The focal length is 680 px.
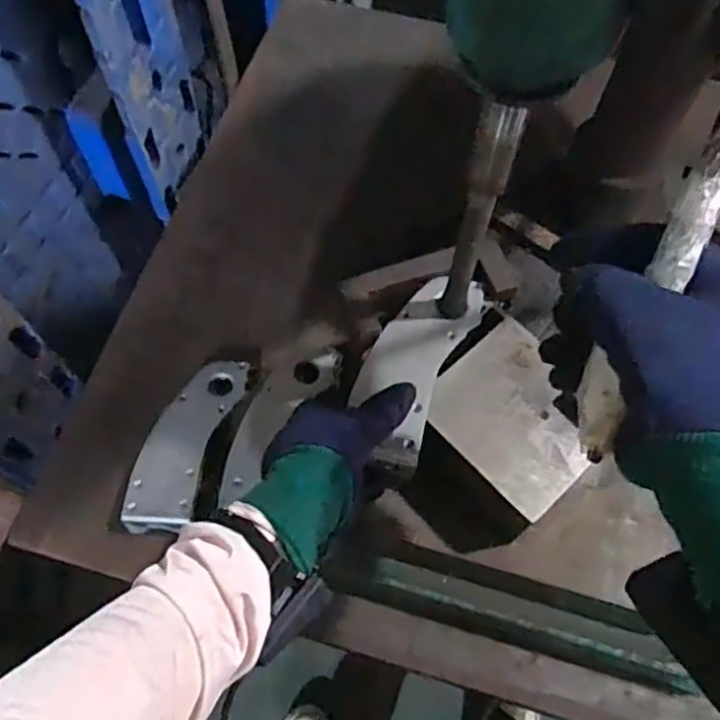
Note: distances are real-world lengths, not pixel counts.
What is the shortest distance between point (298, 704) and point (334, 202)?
918mm

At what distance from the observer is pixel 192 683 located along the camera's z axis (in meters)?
0.378

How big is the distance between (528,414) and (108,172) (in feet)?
2.582

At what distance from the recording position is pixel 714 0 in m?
0.253

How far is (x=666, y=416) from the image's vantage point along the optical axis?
0.879ft

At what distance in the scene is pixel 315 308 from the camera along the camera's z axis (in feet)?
2.415

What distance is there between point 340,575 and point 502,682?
178 mm

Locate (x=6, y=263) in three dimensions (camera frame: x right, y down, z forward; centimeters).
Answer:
(-47.6, -12.9, 91.4)

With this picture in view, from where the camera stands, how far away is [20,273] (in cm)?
94.4

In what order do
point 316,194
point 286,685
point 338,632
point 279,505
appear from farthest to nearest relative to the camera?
point 286,685 > point 316,194 > point 338,632 > point 279,505

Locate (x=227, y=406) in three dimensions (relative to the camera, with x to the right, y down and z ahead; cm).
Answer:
(-12.8, 4.5, 65.8)

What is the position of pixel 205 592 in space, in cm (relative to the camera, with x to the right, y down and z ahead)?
(-8.9, 13.4, 39.3)

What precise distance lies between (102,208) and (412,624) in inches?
33.32

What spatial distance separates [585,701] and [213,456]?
0.390 metres

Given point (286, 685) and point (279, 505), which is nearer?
point (279, 505)

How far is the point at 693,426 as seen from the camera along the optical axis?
10.24 inches

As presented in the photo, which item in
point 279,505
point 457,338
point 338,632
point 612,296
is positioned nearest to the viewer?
point 612,296

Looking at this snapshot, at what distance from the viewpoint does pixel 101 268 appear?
1.102 meters

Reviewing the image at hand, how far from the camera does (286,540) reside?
16.91 inches

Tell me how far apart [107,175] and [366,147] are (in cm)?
45.1

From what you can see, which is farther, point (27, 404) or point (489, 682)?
point (27, 404)

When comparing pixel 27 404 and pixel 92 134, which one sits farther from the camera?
pixel 92 134

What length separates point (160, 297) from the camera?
28.91 inches
